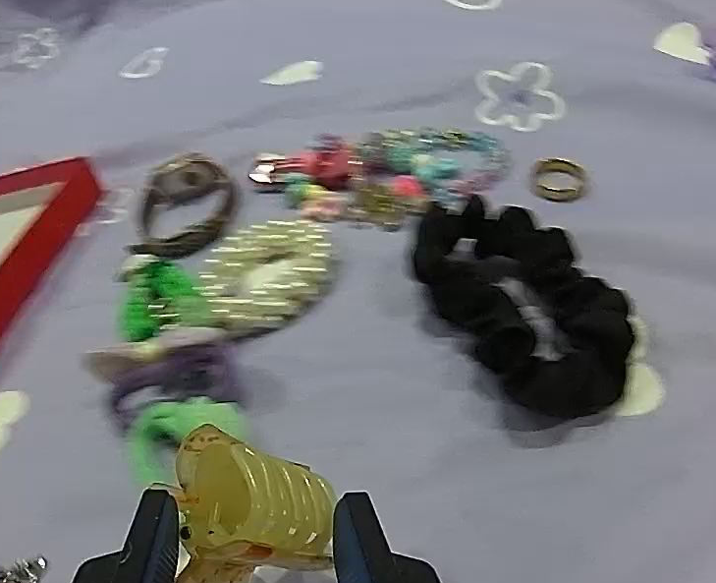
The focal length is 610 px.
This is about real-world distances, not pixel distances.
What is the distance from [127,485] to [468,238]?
5.70 inches

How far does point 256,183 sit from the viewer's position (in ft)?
0.963

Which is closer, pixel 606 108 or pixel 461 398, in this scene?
pixel 461 398

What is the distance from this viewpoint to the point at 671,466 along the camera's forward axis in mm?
152

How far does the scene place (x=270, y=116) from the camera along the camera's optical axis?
0.332m

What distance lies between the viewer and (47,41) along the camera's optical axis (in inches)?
18.33

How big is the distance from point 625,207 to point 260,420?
0.536ft

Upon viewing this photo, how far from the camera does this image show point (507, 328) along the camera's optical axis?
17.2cm

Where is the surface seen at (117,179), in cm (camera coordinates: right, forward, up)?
(-14.8, 35.3, 7.3)

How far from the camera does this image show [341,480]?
0.573 feet

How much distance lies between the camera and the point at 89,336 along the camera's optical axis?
0.253 metres

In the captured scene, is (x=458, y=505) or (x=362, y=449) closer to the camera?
(x=458, y=505)

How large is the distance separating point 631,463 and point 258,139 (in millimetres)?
248

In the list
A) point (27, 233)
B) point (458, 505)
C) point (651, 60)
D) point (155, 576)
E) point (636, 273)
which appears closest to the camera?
point (155, 576)

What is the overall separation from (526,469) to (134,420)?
0.426 ft

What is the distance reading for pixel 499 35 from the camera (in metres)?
0.343

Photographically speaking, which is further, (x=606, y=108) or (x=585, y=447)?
(x=606, y=108)

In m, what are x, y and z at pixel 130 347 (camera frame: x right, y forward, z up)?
(-0.076, 0.193, -0.018)

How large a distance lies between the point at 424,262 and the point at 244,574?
11.8cm

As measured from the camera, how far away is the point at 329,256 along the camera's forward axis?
23.9 centimetres

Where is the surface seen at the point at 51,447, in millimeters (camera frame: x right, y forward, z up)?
(-118, 207, -60)

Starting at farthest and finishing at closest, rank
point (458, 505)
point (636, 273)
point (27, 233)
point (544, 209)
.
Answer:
point (27, 233)
point (544, 209)
point (636, 273)
point (458, 505)

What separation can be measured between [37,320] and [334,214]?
6.20 inches
